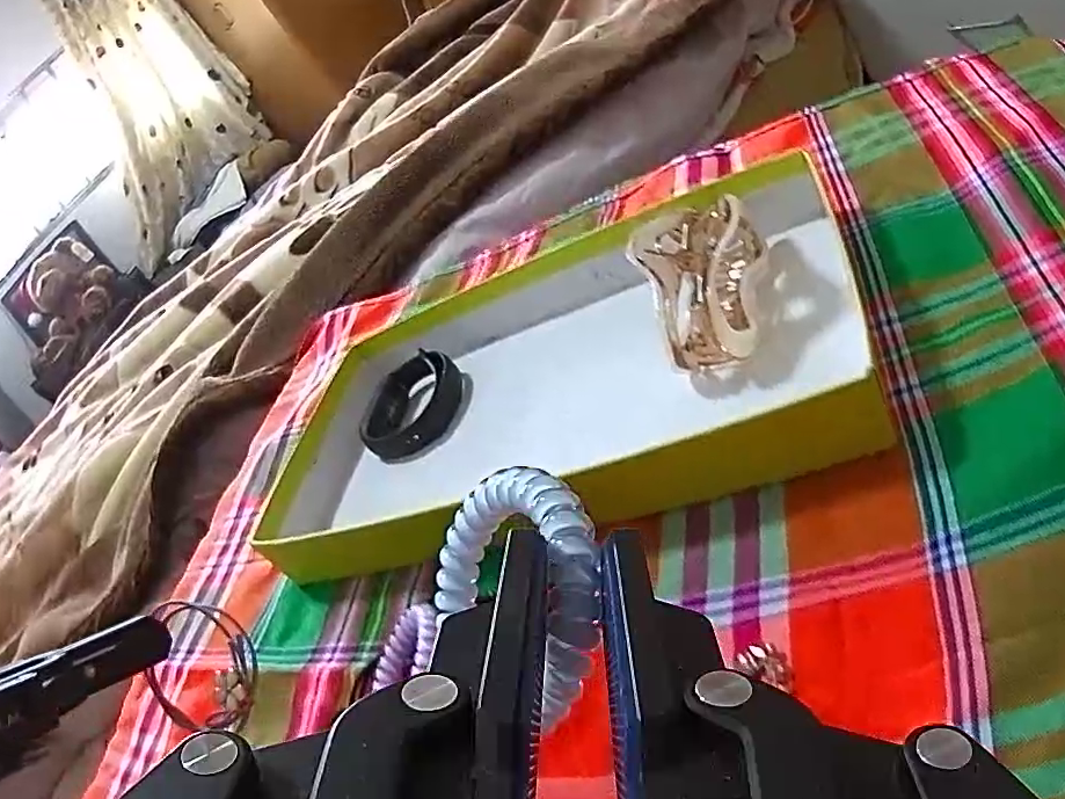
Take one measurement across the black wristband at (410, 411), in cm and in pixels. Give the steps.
True size ≈ 6.0 cm
Edge pixels: (378, 455), (449, 360)
Size in the image = √((449 - 378)² + (455 - 360)²) = 119 px
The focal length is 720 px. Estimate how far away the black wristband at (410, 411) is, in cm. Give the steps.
Distance = focal length × true size / size in the image = 720 × 6.0 / 119 = 36.3 cm
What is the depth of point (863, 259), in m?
0.274
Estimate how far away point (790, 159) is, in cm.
29.6
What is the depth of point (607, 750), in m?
0.182
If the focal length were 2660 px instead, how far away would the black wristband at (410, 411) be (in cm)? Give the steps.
Distance = focal length × true size / size in the image = 2660 × 6.0 / 119 = 134.1 cm
